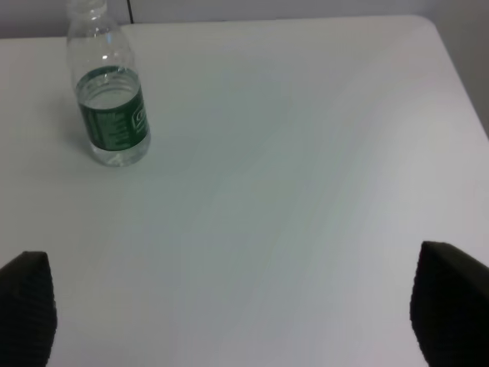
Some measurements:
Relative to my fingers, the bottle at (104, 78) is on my left.
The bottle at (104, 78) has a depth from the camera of 43.0cm.
